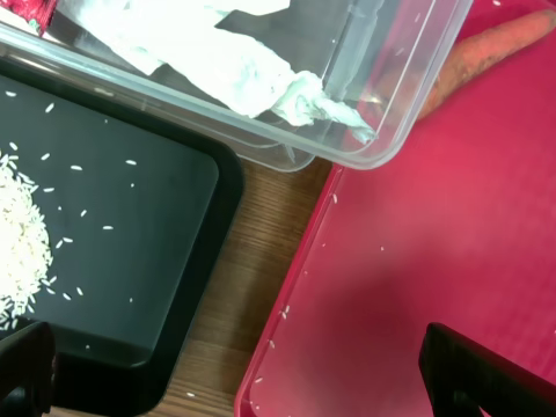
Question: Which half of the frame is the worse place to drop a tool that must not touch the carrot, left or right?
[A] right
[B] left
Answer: A

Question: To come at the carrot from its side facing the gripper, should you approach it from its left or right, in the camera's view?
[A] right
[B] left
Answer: B

